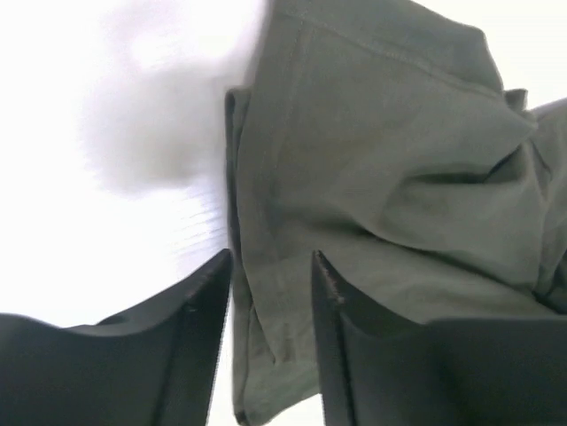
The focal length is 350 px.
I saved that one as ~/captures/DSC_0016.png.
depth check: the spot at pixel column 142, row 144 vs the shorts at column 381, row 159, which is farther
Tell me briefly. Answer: The shorts at column 381, row 159, I'd say.
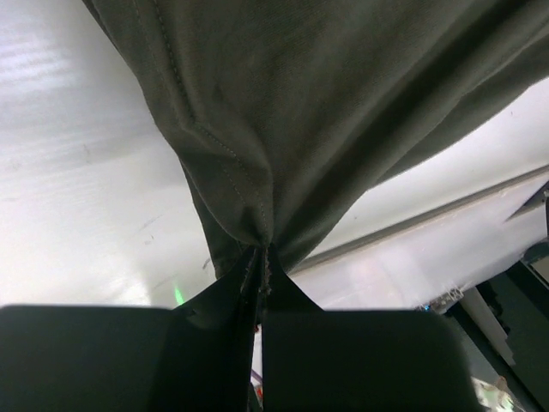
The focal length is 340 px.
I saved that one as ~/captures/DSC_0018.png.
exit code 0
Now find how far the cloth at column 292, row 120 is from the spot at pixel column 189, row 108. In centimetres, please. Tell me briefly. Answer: Around 6.0 centimetres, point to point.
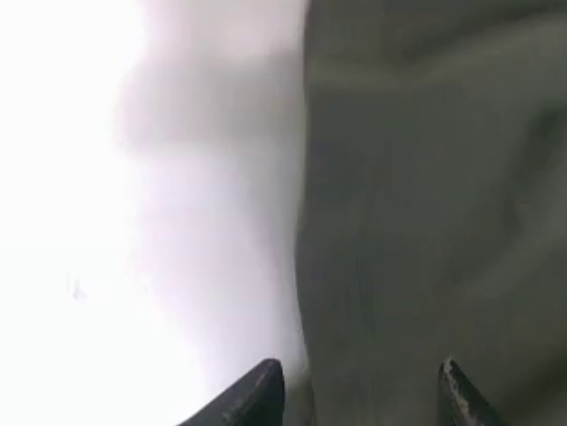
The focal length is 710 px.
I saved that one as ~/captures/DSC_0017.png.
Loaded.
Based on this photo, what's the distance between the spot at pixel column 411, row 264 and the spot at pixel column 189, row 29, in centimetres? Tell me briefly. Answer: Roughly 9.4 centimetres in a straight line.
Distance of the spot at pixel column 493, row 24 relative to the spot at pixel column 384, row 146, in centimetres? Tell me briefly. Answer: roughly 4.9 centimetres
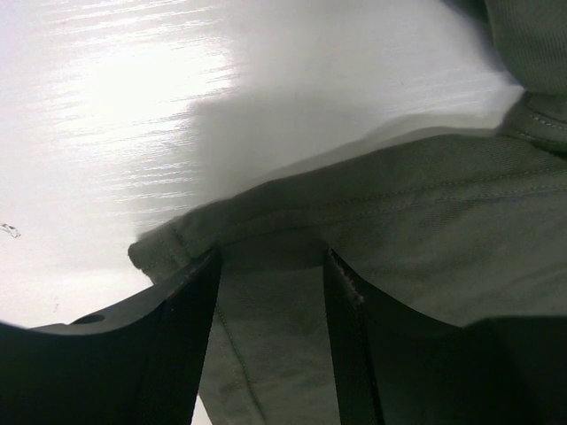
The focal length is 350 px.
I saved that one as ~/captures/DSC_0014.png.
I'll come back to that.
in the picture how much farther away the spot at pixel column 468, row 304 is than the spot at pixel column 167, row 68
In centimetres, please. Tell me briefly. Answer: Roughly 3.5 centimetres.
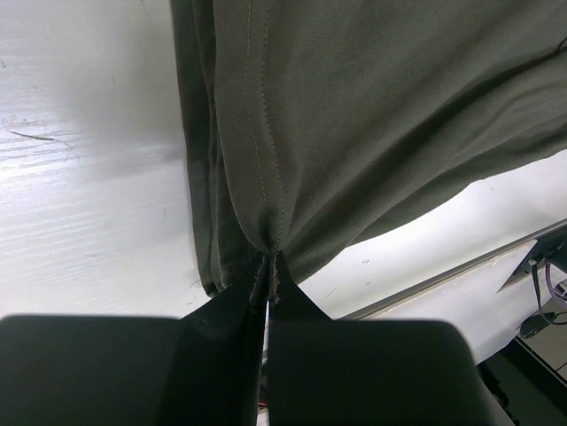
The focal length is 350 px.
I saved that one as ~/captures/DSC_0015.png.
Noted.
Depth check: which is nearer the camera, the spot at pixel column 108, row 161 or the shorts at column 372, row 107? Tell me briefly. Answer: I'd say the spot at pixel column 108, row 161.
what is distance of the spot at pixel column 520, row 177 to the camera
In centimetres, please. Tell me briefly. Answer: About 37.2 centimetres from the camera.
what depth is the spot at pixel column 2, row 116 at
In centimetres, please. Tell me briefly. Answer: That's 12.7 centimetres.
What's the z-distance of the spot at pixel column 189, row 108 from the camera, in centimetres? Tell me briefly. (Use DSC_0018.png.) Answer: 13.8 centimetres, roughly.
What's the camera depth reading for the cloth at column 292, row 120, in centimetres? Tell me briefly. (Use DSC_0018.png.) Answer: Maybe 17.7 centimetres.
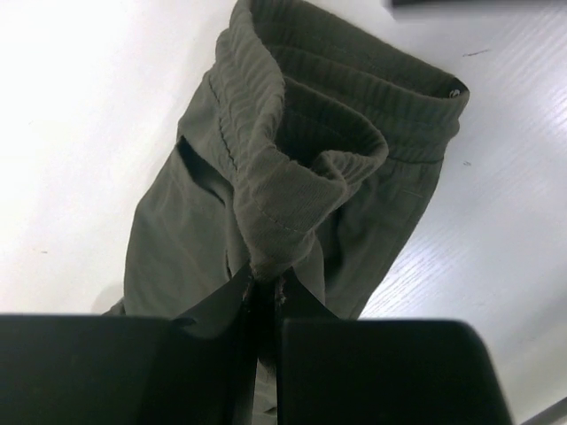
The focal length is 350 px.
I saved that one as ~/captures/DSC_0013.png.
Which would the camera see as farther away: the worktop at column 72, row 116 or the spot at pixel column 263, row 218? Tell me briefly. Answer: The more distant is the worktop at column 72, row 116.
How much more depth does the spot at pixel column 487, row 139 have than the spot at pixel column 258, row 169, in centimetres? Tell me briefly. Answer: My estimate is 12.4 centimetres.
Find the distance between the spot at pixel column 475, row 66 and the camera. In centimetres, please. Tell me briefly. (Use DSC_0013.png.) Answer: Close to 22.8 centimetres.
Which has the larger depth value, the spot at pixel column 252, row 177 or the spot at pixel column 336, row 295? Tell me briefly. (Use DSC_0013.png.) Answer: The spot at pixel column 336, row 295 is further.
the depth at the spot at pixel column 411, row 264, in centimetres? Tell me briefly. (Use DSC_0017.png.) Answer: 22.3 centimetres from the camera.
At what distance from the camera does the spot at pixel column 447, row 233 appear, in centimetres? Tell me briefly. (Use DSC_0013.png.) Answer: 26.0 centimetres or so.
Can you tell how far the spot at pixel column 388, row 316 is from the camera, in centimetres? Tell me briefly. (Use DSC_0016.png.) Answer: About 8.1 centimetres.
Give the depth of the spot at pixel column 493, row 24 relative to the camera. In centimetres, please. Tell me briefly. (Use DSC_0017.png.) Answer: I'd say 21.3 centimetres.
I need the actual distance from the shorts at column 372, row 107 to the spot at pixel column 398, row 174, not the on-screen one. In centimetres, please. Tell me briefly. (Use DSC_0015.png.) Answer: Approximately 5.6 centimetres.
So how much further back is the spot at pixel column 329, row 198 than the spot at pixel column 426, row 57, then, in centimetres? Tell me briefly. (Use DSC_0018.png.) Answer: Around 3.7 centimetres, I think.
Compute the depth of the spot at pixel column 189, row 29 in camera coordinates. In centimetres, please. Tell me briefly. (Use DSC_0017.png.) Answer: It's roughly 20.6 centimetres from the lens.
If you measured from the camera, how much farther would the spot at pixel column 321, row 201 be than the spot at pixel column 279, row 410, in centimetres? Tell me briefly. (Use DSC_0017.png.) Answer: 7.0 centimetres, approximately.
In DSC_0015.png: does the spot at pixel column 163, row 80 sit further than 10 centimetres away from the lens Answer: Yes.
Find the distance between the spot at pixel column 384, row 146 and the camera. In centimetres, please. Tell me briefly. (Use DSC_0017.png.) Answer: About 21.2 centimetres from the camera.
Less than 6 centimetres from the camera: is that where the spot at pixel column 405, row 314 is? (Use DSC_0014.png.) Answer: No.
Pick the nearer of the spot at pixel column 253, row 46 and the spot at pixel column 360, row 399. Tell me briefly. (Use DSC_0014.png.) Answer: Pretty sure it's the spot at pixel column 360, row 399.
